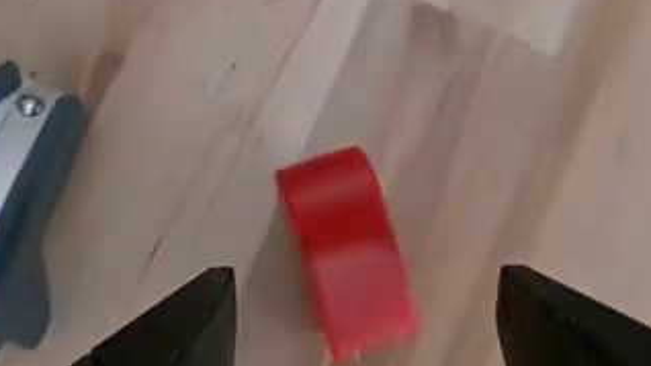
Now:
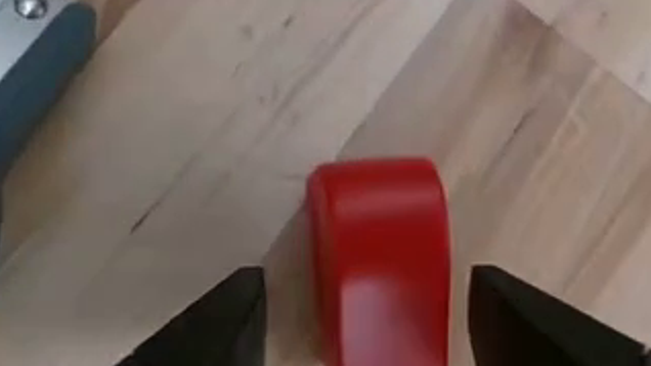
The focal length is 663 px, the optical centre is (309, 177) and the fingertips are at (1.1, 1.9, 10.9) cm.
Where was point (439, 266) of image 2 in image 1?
[386, 229]
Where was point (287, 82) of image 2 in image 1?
[245, 113]
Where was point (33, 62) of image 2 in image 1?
[42, 148]
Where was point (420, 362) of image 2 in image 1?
[391, 309]
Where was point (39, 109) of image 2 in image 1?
[57, 182]
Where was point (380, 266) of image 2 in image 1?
[339, 241]
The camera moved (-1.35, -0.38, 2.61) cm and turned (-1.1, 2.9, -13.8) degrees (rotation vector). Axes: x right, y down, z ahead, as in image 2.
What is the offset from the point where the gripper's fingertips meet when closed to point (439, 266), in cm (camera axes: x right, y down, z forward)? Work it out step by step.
Same point in image 1: (386, 229)
Lens distortion: small
Without the rotation = (386, 229) rotated by (1.1, -2.9, 13.8) degrees = (339, 229)
Parallax in x = 339 − 439 = -100 px
Pixels from centre = 339 − 309 = 30 px
Depth = (focal length × move right − pixels from centre × move ahead) ÷ parallax = (663 × (-1.35) − 30 × 2.61) ÷ (-100) = (-895.05 − 78.3) ÷ (-100) = -973.35 ÷ (-100) = 9.7 cm
Right of the camera = (x − centre x) × depth ÷ focal length = (439 − 309) × 9.7 ÷ 663 = 1.9 cm
Down from the camera = (y − centre y) × depth ÷ focal length = (266 − 177) × 9.7 ÷ 663 = 1.3 cm
Offset = (right, down, depth) − fingertips = (1.9, 1.3, 9.7) − (1.1, 1.9, 10.9) = (0.8, -0.6, -1.2) cm
Would closing now pinch that exact spot? yes
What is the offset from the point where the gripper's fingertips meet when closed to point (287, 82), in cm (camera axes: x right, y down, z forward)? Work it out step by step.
Same point in image 1: (245, 113)
Lens distortion: small
Without the rotation = (245, 113) rotated by (1.1, -2.9, 13.8) degrees = (230, 82)
Parallax in x = 230 − 287 = -57 px
Pixels from centre = 230 − 309 = -79 px
Depth = (focal length × move right − pixels from centre × move ahead) ÷ parallax = (663 × (-1.35) − (-79) × 2.61) ÷ (-57) = (-895.05 − (-206.19)) ÷ (-57) = -688.86 ÷ (-57) = 12.1 cm
Right of the camera = (x − centre x) × depth ÷ focal length = (287 − 309) × 12.1 ÷ 663 = -0.4 cm
Down from the camera = (y − centre y) × depth ÷ focal length = (82 − 177) × 12.1 ÷ 663 = -1.7 cm
Offset = (right, down, depth) − fingertips = (-0.4, -1.7, 12.1) − (1.1, 1.9, 10.9) = (-1.5, -3.6, 1.2) cm
Would closing now pinch that exact spot? no
